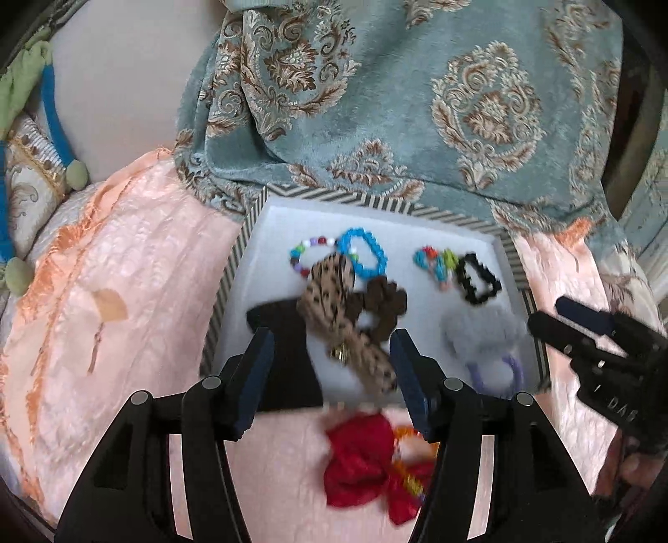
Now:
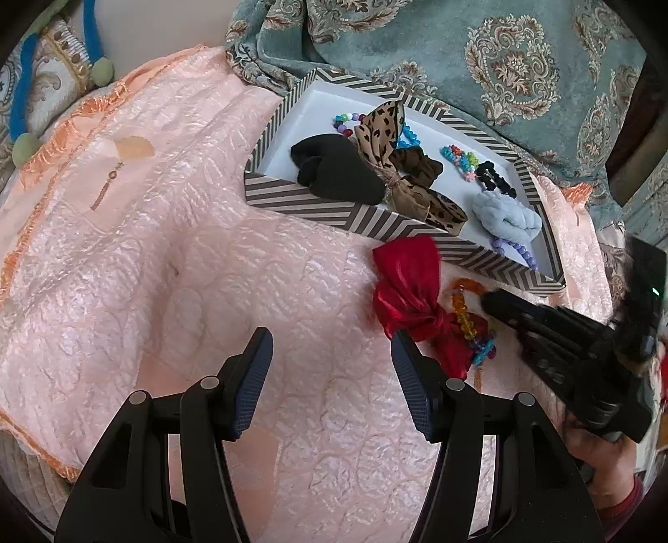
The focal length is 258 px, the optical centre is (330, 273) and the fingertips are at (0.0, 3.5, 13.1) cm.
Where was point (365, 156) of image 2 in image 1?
[316, 322]
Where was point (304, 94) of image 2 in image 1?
[258, 221]
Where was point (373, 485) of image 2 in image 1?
out of view
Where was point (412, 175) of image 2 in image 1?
[375, 319]
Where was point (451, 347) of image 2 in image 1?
[401, 500]
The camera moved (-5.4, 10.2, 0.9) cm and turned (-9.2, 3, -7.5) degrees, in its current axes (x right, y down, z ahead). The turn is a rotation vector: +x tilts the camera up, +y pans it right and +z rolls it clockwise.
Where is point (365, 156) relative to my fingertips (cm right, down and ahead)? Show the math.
Match in image 1: (316, 322)
Lens distortion: too large to triangulate
Depth by eye ~ 20.2 cm
Right of the camera ~ 2.9 cm
Down from the camera ~ -10.0 cm
From the fingertips = (right, down, depth) - fingertips = (2.9, -10.0, 20.2) - (0.0, 3.5, 13.1) = (2.9, -13.5, 7.1) cm
Between the fingers? no
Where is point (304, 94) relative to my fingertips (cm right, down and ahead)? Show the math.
Match in image 1: (258, 221)
Lens distortion: too large to triangulate
Depth by eye ~ 24.4 cm
Right of the camera ~ -3.1 cm
Down from the camera ~ -20.7 cm
From the fingertips = (right, down, depth) - fingertips = (-3.1, -20.7, 24.4) - (0.0, 3.5, 13.1) = (-3.1, -24.2, 11.3) cm
Between the fingers? no
